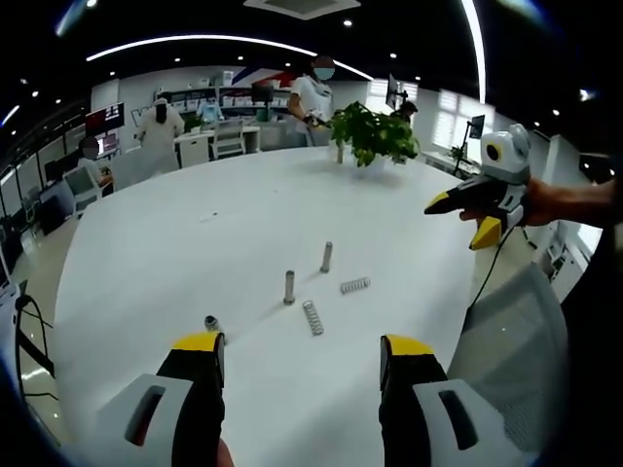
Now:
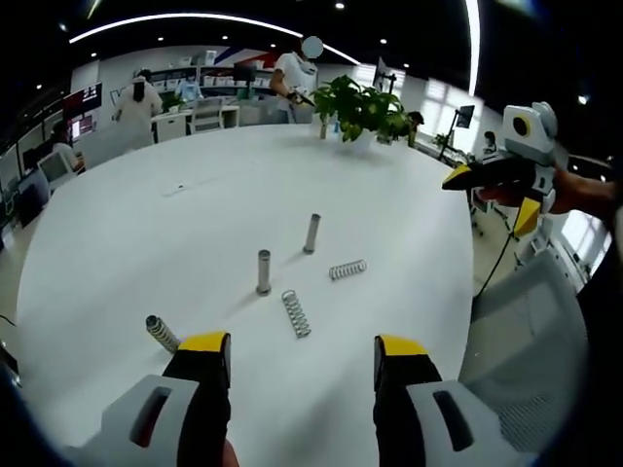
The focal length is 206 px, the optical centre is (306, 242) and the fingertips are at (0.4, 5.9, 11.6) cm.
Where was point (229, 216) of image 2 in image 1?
[258, 241]
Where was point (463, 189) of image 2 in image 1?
[446, 212]
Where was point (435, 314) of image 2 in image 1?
[429, 322]
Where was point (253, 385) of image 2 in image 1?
[275, 384]
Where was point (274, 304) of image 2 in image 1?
[296, 311]
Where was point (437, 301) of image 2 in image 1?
[431, 311]
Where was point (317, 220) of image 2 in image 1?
[331, 246]
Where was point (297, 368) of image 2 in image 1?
[314, 367]
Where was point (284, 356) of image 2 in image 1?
[303, 356]
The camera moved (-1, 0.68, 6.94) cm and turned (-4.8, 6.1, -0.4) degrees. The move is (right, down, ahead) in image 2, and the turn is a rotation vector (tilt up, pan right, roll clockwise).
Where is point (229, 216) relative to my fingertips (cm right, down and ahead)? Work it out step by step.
Match in image 1: (258, 241)
Lens distortion: small
Without the rotation = (258, 241) rotated by (4.8, -6.1, 0.4) degrees = (234, 223)
Disparity in y = 223 - 216 = 7 px, too small to triangulate
Depth ≈ 32.3 cm
Right of the camera ≈ -12.8 cm
Down from the camera ≈ -4.3 cm
Offset = (right, down, depth) - fingertips = (-12.8, -4.3, 32.3) - (0.4, 5.9, 11.6) = (-13.2, -10.2, 20.7) cm
Between the fingers? no
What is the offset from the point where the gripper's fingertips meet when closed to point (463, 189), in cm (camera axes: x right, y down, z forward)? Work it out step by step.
Match in image 1: (446, 212)
Lens distortion: too large to triangulate
Depth ≈ 19.1 cm
Right of the camera ≈ 19.1 cm
Down from the camera ≈ -6.5 cm
Offset = (right, down, depth) - fingertips = (19.1, -6.5, 19.1) - (0.4, 5.9, 11.6) = (18.7, -12.4, 7.5) cm
Between the fingers? no
